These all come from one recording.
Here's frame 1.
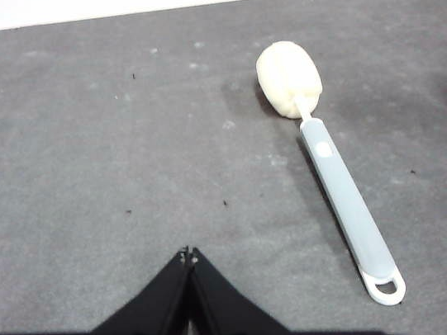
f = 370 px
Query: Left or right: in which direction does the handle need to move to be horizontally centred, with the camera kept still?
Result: left
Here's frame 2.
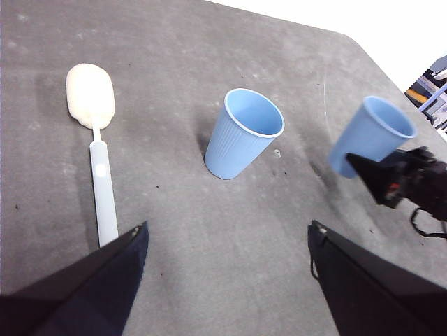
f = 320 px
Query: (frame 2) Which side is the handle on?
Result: left
